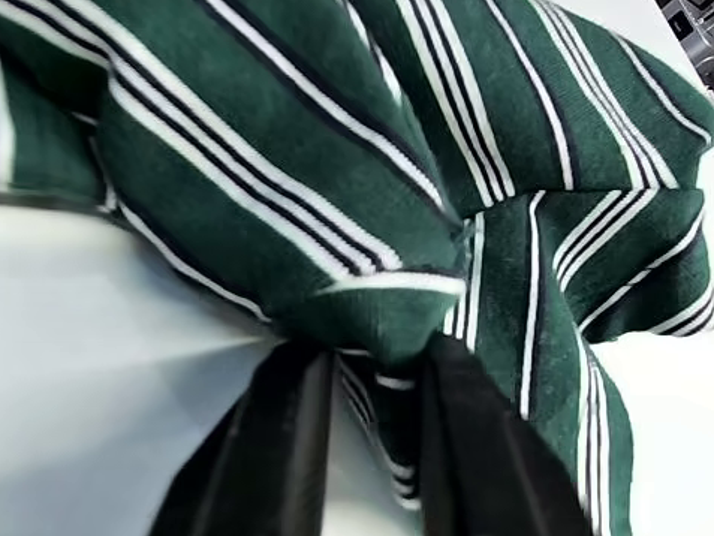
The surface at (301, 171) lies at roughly 8.5 centimeters from the camera.
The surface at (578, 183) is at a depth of 11.2 centimeters.
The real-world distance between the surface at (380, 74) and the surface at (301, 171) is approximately 2.3 centimeters.
